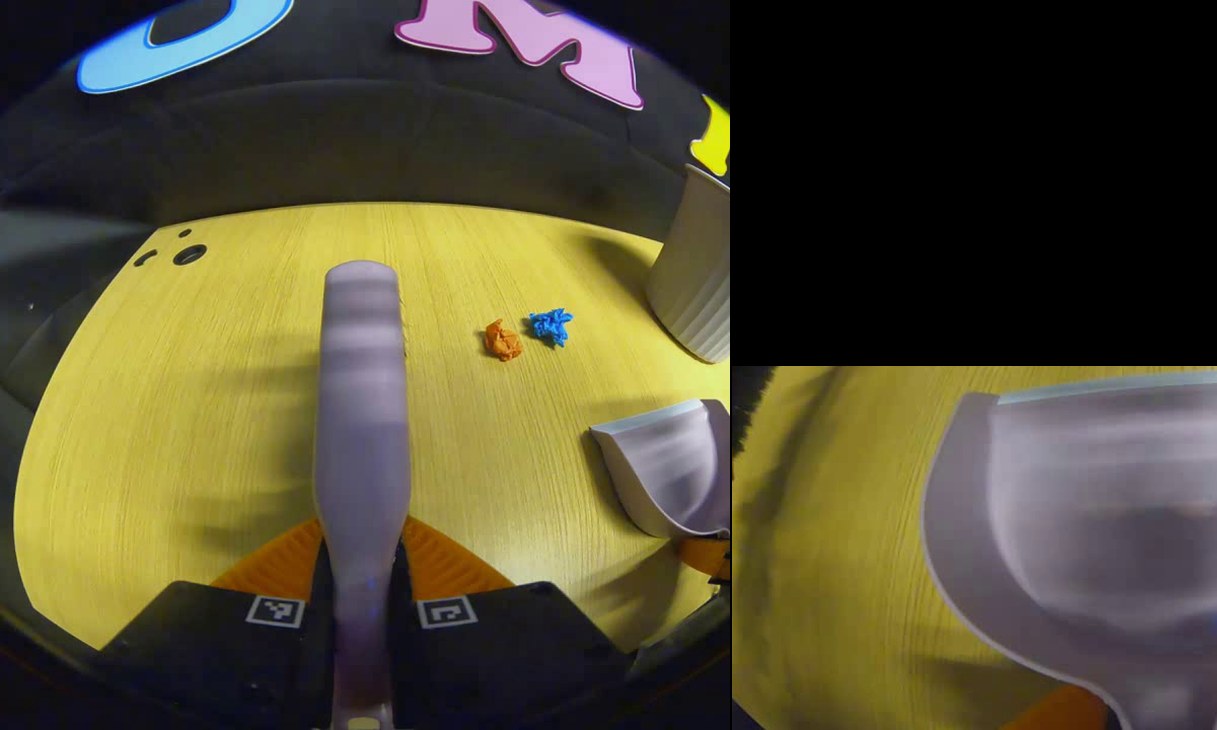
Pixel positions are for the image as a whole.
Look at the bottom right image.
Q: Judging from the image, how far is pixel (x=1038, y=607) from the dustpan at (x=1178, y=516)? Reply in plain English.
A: The distance of pixel (x=1038, y=607) from the dustpan at (x=1178, y=516) is about 7.5 centimetres.
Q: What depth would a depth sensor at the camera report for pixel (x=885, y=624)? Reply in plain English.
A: Pixel (x=885, y=624) has a depth from the camera of 21.3 centimetres.
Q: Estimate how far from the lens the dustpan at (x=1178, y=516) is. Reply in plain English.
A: Along the camera's viewing axis, the dustpan at (x=1178, y=516) is 13.9 centimetres out.
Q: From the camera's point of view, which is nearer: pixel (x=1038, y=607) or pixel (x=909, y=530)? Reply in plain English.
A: Of pixel (x=1038, y=607) and pixel (x=909, y=530), the shallower in depth is pixel (x=1038, y=607).
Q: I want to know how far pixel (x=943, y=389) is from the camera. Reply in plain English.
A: From the lens, pixel (x=943, y=389) is about 24.0 centimetres away.
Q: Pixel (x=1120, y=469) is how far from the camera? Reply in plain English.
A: The distance from the camera to pixel (x=1120, y=469) comes out to 15.6 centimetres.
